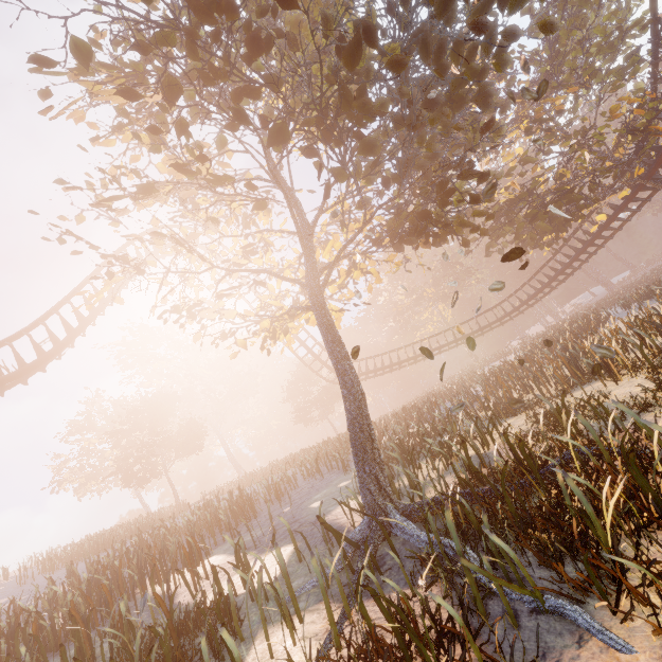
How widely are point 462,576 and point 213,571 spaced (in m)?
4.08

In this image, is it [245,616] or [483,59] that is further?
[483,59]

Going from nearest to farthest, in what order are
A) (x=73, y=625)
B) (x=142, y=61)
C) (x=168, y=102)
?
(x=168, y=102) → (x=73, y=625) → (x=142, y=61)

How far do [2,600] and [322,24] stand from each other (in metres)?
29.4

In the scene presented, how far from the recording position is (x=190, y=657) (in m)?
5.17

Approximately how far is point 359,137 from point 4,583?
37667 mm

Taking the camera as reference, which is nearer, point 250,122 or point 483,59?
point 250,122

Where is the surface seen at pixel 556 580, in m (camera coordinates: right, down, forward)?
(2.18, 2.42, 3.30)

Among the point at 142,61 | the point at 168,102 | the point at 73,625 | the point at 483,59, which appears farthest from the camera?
the point at 142,61

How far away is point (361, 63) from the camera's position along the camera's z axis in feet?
19.6

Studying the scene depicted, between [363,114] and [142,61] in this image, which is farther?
[142,61]

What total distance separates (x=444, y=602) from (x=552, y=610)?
3.47 feet

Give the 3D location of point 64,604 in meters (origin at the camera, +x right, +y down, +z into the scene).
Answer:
(-7.31, 7.47, 9.21)

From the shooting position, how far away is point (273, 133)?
5846mm

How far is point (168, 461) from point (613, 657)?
39.9 metres

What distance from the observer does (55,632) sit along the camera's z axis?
782cm

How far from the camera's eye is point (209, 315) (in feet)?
30.5

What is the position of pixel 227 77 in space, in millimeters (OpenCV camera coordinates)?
(-1710, -4153, 5542)

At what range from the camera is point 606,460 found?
4.64 m

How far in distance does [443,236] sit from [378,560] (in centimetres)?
900

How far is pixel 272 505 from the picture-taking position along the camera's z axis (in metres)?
13.8

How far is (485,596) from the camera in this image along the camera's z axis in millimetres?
3534

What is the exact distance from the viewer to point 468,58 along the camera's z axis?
6.13 m
